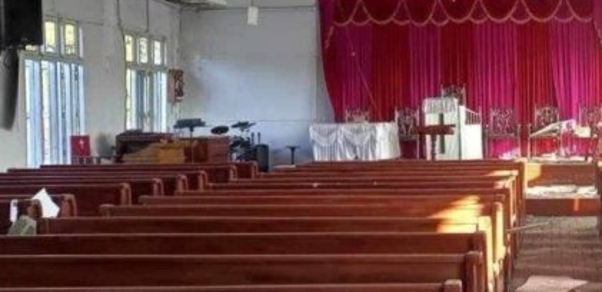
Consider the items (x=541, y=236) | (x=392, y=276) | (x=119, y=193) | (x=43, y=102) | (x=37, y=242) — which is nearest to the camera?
(x=392, y=276)

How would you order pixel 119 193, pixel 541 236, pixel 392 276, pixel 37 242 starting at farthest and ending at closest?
pixel 541 236
pixel 119 193
pixel 37 242
pixel 392 276

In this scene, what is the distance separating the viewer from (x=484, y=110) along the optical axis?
15.2 metres

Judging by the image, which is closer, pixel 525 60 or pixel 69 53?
pixel 69 53

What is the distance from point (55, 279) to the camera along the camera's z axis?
2.83 meters

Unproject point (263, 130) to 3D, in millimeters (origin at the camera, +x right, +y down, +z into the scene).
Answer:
(-620, -272, 15895)

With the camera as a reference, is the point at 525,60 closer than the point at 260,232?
No

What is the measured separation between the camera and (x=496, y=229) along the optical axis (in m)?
3.99

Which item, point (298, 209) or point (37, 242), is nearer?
point (37, 242)

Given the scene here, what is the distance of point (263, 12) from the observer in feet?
52.1

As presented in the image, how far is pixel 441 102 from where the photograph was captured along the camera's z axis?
14348 mm

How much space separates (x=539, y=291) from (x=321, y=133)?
901 cm

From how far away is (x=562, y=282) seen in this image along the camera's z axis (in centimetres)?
563

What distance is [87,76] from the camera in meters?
12.4

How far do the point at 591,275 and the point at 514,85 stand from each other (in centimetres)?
954

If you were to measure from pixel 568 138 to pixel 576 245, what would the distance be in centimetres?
774

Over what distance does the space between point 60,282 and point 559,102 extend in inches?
509

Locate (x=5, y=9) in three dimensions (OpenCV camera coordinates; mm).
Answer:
(-3177, -1500, 10189)

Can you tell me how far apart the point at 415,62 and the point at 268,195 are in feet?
35.2

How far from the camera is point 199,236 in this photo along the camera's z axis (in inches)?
129

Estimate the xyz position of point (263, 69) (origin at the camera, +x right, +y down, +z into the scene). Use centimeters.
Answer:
(-63, -135, 1589)

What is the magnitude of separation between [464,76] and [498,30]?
987 millimetres

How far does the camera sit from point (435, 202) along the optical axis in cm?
446
